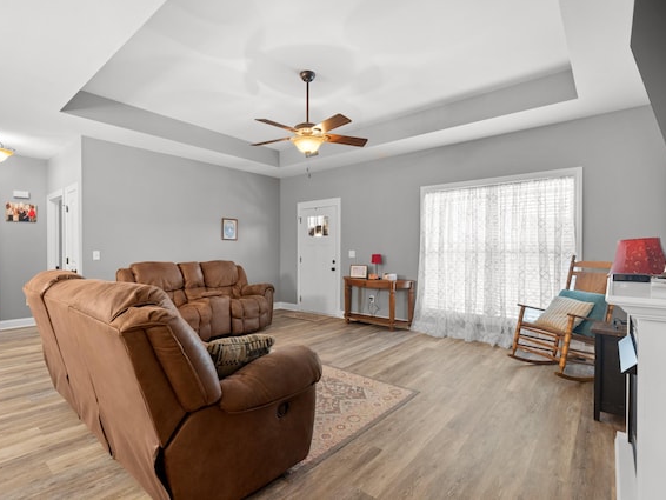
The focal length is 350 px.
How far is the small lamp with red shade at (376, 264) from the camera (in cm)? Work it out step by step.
Edge pixels: (377, 253), (376, 279)
Physical size ~ 40.1 cm
Size in the image = sqrt((377 - 376)**2 + (279 - 253)**2) = 26 px
Distance from the camera = focal length * physical size / size in the image = 350 * 40.1 / 26 = 539.8 cm
